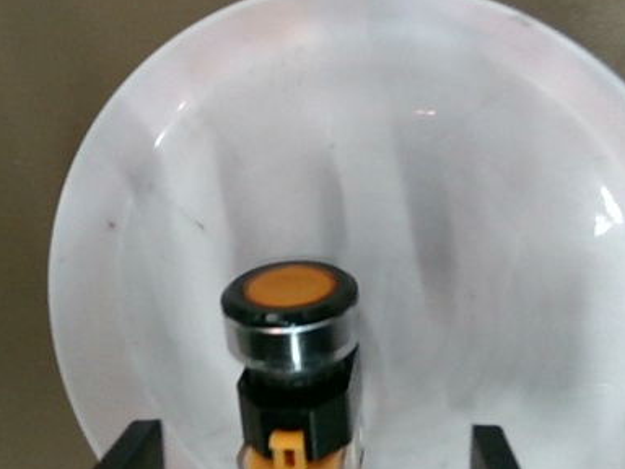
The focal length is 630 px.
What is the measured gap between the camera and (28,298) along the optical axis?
21.6 centimetres

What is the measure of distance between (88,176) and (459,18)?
11.1cm

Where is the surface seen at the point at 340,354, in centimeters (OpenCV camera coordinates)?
(0.7, 2.8, 14.6)

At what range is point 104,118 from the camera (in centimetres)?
17.8

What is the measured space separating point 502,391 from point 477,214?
5.0 cm

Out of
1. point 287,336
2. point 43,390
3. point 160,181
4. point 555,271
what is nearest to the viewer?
point 287,336

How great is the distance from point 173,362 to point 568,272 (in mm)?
119

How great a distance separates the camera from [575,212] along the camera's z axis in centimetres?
15.5

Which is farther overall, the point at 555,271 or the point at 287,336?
the point at 555,271

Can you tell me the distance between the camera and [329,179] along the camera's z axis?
171 millimetres

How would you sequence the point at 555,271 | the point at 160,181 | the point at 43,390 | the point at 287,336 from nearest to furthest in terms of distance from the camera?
the point at 287,336 < the point at 555,271 < the point at 160,181 < the point at 43,390

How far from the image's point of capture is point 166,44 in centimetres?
16.8

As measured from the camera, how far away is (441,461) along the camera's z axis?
18.0cm

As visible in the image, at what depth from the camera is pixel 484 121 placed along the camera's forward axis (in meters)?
0.156

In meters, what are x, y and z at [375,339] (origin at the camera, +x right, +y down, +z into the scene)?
(0.018, 0.030, 0.178)

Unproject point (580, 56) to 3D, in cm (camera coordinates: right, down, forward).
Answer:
(6.2, -4.2, 14.1)

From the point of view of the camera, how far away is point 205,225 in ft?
0.603

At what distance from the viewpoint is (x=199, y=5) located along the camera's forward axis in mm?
177

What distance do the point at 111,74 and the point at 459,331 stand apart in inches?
4.92

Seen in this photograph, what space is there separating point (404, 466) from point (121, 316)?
96 mm

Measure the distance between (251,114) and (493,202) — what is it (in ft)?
0.226

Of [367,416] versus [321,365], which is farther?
[367,416]
